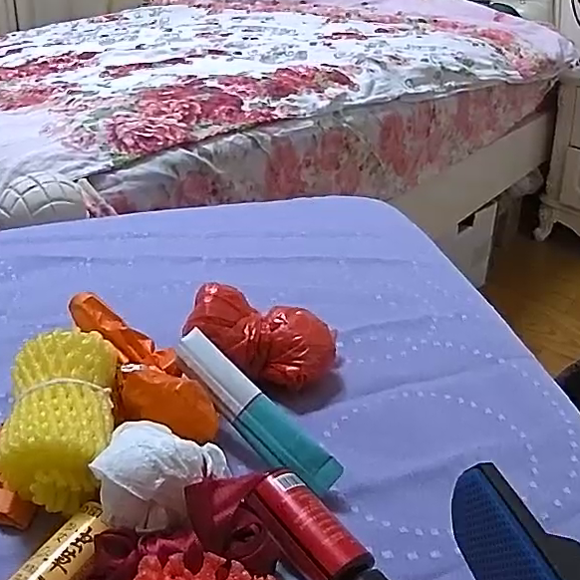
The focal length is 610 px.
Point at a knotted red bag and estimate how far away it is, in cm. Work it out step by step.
Position in the image: (265, 337)
Edge pixels: (188, 314), (336, 363)
Size in pixels = √((336 − 188)² + (363 − 314)²) = 156 px
Physical size ≈ 7.7 cm
Depth = focal length × physical size / size in pixels = 610 × 7.7 / 156 = 30.1 cm
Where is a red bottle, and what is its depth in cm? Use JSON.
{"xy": [320, 541], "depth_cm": 20.3}
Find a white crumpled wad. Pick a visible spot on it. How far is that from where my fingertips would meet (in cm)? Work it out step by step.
Where the fingertips would meet: pixel (202, 467), depth ≈ 13.1 cm
White crumpled wad: pixel (150, 471), depth ≈ 20.4 cm
Forward = object depth − fingertip depth = 20.4 − 13.1 = 7.3 cm
Right of the fingertips ≈ -1.8 cm
Down from the fingertips ≈ 2.1 cm
Total distance = √(forward² + right² + down²) = √(7.3² + (-1.8)² + 2.1²) = 7.8 cm
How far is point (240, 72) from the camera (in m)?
0.96
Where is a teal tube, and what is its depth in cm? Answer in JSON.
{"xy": [260, 412], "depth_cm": 25.8}
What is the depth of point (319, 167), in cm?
88.3
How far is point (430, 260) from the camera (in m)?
0.41
